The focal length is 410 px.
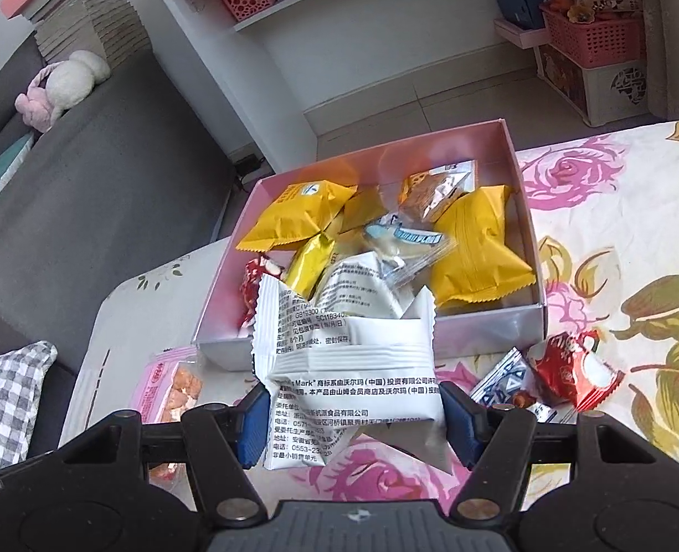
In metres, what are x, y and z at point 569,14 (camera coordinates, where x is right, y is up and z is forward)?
(0.428, 0.507, 0.578)

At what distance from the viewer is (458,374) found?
241 mm

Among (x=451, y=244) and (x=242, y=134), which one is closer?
(x=451, y=244)

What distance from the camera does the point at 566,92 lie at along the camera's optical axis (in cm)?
83.8

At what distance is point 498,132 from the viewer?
1.041 ft

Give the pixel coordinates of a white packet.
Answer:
(353, 370)

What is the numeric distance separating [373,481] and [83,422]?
1.141 feet

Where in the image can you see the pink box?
(525, 230)

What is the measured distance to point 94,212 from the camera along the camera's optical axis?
633mm

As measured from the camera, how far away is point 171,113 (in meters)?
0.919

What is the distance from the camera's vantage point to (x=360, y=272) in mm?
257

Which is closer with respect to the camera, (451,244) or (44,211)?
(451,244)

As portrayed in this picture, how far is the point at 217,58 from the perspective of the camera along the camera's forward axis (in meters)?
0.678

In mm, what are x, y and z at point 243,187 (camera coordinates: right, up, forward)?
(-283, 259, 1168)

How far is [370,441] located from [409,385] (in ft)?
0.453

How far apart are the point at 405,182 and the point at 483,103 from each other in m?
0.779

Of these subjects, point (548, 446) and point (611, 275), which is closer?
point (548, 446)

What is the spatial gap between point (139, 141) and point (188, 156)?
0.179 metres

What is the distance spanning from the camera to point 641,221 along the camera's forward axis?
0.243 m
